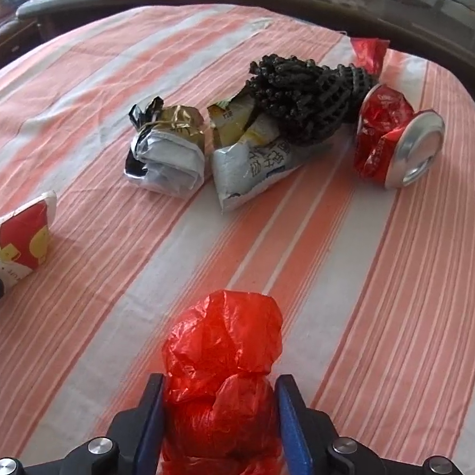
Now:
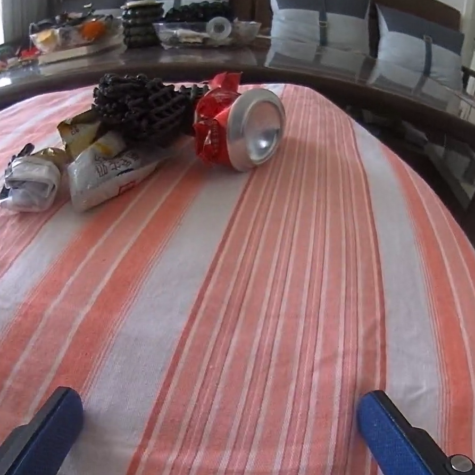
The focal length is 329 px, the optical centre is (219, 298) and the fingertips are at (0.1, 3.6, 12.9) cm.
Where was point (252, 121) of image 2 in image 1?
[418, 151]
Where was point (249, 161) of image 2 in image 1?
[400, 183]
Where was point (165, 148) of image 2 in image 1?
[319, 145]
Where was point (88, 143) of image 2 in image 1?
[241, 130]
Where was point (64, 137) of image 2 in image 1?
[213, 119]
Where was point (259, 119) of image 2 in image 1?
[425, 149]
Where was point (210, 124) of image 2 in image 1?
[375, 139]
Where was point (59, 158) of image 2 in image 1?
[204, 140]
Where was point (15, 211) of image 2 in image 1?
[145, 188]
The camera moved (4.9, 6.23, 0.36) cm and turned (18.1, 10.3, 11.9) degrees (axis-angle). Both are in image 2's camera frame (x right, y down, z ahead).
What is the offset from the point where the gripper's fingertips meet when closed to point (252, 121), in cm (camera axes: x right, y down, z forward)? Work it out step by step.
Same point in image 1: (418, 151)
Lens distortion: too large to triangulate
Estimated depth ≈ 19.0 cm
Right of the camera ≈ 2.1 cm
Down from the camera ≈ -11.5 cm
From the fingertips = (right, down, depth) − fingertips = (2.1, -11.5, 19.0) − (0.1, 3.6, 12.9) = (2.0, -15.1, 6.1) cm
Is that point where the fingertips would close? no
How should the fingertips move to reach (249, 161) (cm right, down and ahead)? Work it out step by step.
Same point in image 1: (400, 183)
Lens distortion: too large to triangulate
Estimated depth ≈ 20.7 cm
Right of the camera ≈ 2.0 cm
Down from the camera ≈ -9.2 cm
From the fingertips = (right, down, depth) − fingertips = (2.0, -9.2, 20.7) − (0.1, 3.6, 12.9) = (1.9, -12.8, 7.8) cm
Is that point where the fingertips would close? no
